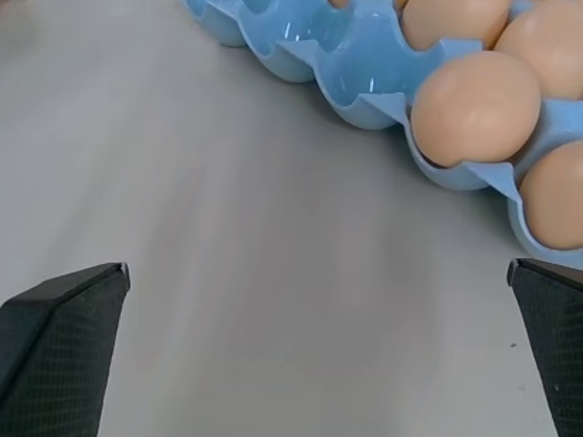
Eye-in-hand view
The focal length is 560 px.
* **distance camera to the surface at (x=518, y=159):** 19.8 centimetres
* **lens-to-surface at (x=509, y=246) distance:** 20.6 centimetres
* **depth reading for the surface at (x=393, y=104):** 20.3 centimetres
